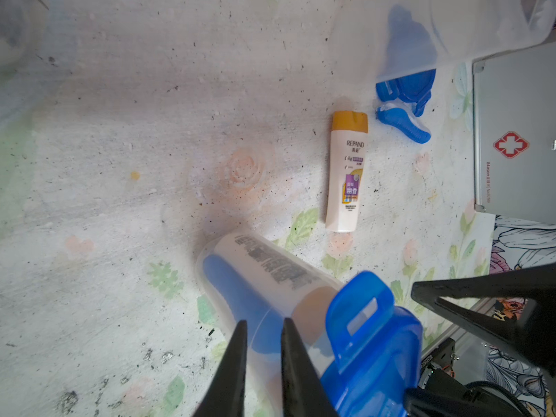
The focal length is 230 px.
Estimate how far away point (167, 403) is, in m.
0.214
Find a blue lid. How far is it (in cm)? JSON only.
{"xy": [373, 369], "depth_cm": 9.6}
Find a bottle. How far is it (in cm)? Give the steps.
Location: (350, 122)
Edges: (329, 170), (363, 173)
Size in the image = sqrt((363 - 329)^2 + (173 - 170)^2) = 34 px
Physical size ≈ 3.6 cm
Distance from the camera = focal length * physical size / size in the image = 230 * 3.6 / 34 = 24.4 cm
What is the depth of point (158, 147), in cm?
17.9
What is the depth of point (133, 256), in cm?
18.2
